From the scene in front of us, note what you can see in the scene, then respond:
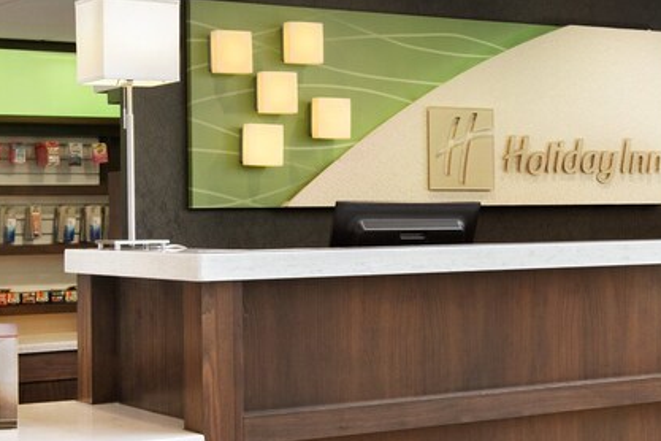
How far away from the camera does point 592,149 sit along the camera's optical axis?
6910 millimetres

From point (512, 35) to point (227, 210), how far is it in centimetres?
166

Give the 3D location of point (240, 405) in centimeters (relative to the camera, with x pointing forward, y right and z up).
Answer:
(333, -21, -43)

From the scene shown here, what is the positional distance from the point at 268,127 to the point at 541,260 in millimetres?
2550

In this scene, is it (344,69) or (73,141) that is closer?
(344,69)

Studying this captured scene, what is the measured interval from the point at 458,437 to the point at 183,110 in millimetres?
2671

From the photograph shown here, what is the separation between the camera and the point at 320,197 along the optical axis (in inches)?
245

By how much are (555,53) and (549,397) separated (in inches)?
132

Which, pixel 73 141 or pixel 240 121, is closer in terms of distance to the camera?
pixel 240 121

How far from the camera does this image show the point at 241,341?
3339 mm

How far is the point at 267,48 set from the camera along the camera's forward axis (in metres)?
6.08

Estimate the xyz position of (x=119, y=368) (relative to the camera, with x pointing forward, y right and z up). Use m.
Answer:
(3.96, -0.57, -0.41)

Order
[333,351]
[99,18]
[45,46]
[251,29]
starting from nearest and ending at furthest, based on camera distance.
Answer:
[333,351] < [99,18] < [251,29] < [45,46]

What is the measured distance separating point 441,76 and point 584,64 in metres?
0.84

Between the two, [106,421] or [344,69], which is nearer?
[106,421]

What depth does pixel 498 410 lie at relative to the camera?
12.0 ft

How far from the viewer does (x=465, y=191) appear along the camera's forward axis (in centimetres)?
658

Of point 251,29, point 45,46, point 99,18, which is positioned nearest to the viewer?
point 99,18

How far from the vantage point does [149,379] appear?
3728 mm

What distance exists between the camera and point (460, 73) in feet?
21.5

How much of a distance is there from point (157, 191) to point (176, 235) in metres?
0.21

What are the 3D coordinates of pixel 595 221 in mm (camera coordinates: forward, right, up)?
(7003, 1326, -1)

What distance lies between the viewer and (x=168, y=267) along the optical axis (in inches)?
134
